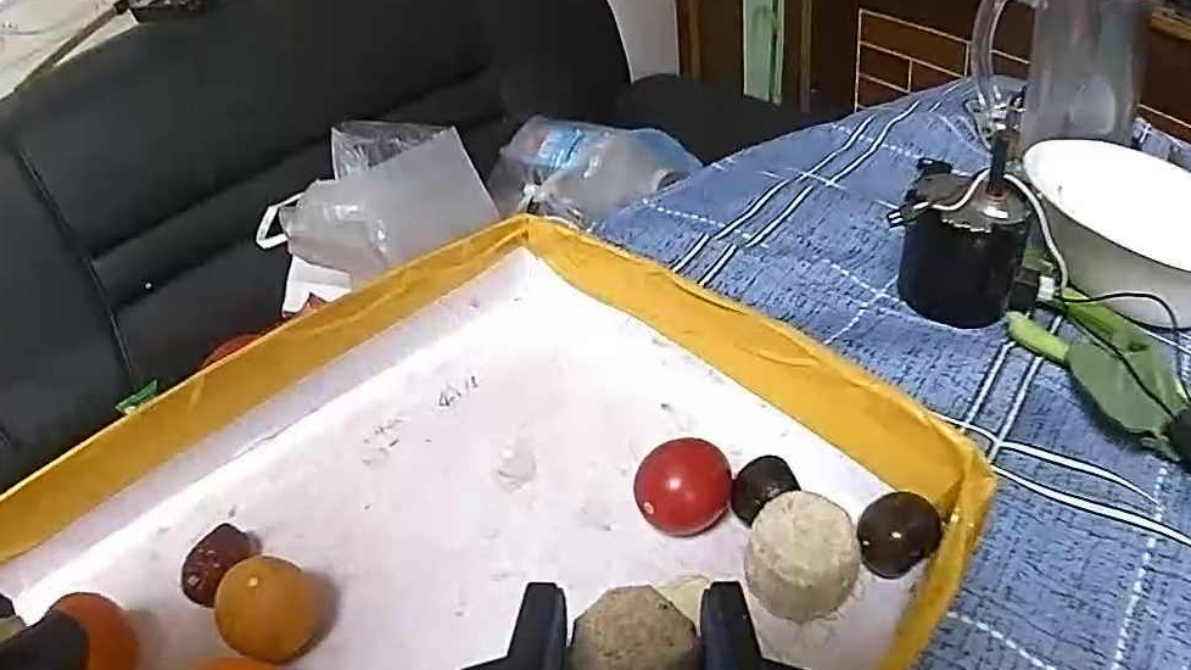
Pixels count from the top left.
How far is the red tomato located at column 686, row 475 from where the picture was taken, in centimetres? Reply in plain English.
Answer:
The red tomato located at column 686, row 475 is at a depth of 23 centimetres.
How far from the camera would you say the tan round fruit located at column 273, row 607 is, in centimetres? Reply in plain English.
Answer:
From the lens, the tan round fruit located at column 273, row 607 is about 19 centimetres away.
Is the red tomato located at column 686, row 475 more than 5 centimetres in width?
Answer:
No.
